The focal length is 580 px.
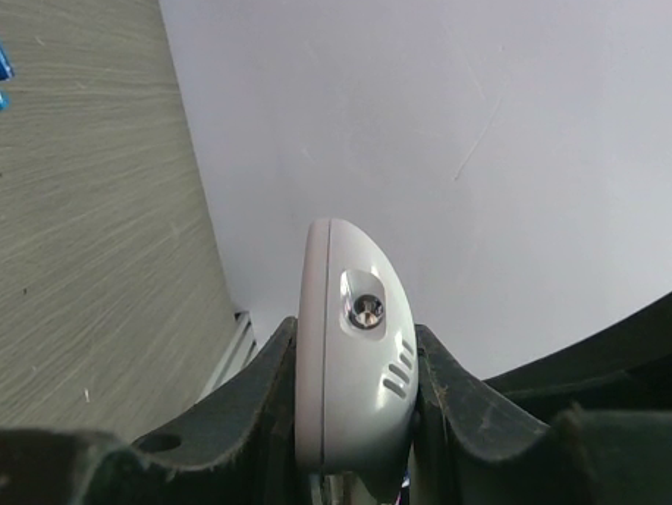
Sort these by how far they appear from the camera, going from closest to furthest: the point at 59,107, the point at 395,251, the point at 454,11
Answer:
the point at 59,107, the point at 454,11, the point at 395,251

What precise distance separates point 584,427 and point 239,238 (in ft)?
2.372

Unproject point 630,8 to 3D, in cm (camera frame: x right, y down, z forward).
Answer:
(34.4, -28.6, 65.4)

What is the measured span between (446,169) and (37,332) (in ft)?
1.676

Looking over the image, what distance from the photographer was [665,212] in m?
0.718

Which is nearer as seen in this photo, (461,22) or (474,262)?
(461,22)

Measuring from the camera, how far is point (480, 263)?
74.5cm

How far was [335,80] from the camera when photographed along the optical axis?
2.256ft

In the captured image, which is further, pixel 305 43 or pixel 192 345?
pixel 305 43

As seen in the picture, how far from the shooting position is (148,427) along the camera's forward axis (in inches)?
17.61

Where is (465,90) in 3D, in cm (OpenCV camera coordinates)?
(15.7, -19.5, 68.7)

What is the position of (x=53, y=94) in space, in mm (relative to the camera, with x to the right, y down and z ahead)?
(-188, -105, 396)

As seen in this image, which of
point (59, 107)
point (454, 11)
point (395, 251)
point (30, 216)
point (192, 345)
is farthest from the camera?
point (395, 251)

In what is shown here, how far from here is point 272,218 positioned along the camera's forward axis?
73.6 cm

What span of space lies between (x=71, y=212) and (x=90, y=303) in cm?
6.2

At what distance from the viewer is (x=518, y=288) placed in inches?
29.61

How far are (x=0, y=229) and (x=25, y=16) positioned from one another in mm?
152

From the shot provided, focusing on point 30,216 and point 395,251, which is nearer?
point 30,216

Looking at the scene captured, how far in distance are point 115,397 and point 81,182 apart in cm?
15.1

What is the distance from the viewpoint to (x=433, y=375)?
10.3cm

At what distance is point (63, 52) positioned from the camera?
420 millimetres

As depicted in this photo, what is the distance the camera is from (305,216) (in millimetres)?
734

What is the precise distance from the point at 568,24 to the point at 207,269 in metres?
0.507
